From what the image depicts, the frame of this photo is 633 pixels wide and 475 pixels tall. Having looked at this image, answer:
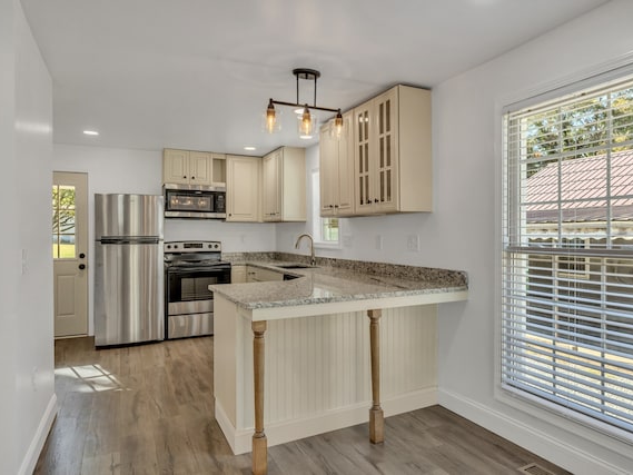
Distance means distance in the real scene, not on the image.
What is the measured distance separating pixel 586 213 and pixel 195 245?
14.9 ft

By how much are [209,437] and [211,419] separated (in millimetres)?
248

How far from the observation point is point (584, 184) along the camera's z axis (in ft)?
6.91

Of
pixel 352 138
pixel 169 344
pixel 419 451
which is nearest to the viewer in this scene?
pixel 419 451

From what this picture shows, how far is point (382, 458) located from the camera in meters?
2.34

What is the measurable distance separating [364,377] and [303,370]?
1.56 feet

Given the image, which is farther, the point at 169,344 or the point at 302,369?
the point at 169,344

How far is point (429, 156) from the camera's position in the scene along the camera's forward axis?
10.1ft

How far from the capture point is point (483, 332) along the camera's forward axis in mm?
2704

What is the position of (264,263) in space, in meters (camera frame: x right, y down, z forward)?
(-0.67, 0.33, 5.35)

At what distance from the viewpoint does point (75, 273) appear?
5.14m

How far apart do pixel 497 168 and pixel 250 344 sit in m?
1.83

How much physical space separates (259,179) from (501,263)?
3.82 meters

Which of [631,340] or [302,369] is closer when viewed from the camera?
[631,340]

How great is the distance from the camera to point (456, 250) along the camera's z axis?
2872 millimetres

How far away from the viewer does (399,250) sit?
342 centimetres

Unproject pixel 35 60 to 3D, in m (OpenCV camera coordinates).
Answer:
(-1.58, -0.99, 2.38)

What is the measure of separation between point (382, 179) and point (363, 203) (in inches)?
11.5

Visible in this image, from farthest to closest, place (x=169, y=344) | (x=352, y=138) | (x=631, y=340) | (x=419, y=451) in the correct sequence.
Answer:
(x=169, y=344) > (x=352, y=138) > (x=419, y=451) > (x=631, y=340)

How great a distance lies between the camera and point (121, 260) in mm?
4773

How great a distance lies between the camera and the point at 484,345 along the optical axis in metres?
2.69

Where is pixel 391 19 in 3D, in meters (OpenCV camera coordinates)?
(0.38, -1.11, 2.12)
